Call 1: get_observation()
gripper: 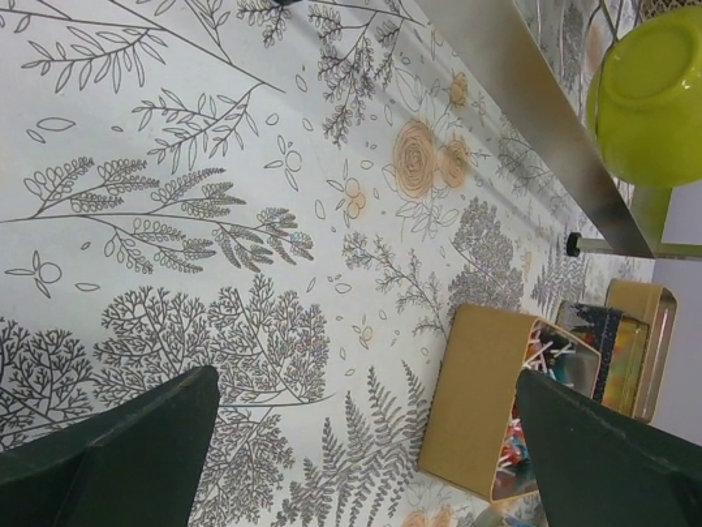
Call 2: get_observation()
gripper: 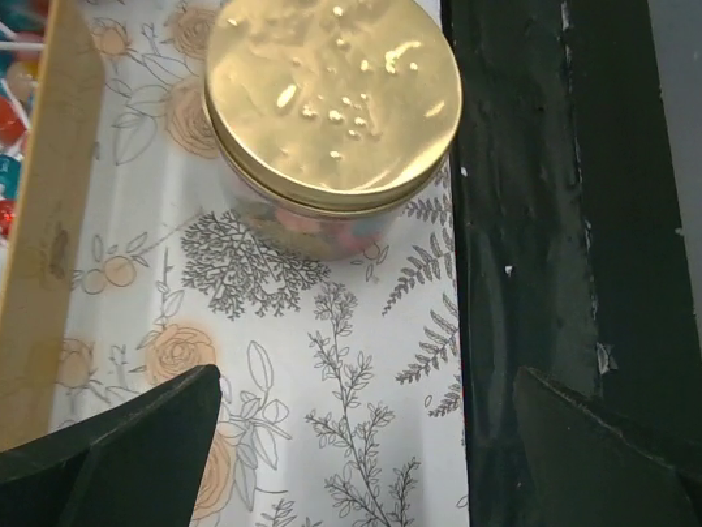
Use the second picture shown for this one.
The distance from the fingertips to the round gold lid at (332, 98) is nine centimetres.
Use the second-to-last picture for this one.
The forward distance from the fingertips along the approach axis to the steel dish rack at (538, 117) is thirteen centimetres.
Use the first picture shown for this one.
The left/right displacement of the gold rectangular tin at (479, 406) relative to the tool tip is seven centimetres to the right.
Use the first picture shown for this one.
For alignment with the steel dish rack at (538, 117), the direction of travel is right.
